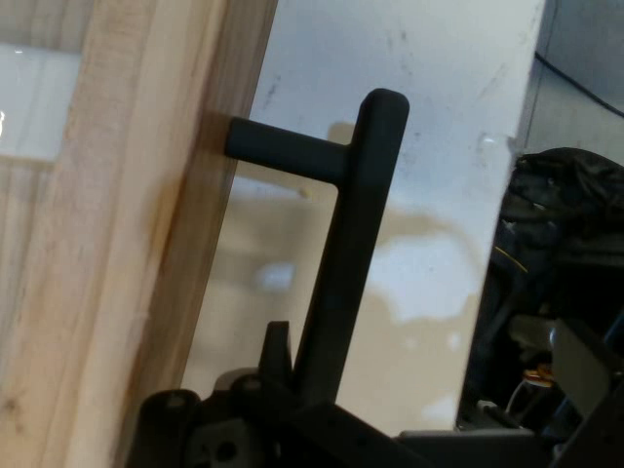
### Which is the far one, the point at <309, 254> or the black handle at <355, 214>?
The point at <309, 254>.

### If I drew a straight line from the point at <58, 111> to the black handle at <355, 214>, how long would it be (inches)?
5.6 inches.

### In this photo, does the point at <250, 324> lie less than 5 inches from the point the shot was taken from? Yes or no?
No.

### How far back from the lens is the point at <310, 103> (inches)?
10.1 inches.

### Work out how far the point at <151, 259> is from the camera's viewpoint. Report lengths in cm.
12.2 centimetres.

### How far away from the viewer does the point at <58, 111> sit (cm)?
24.5 centimetres.

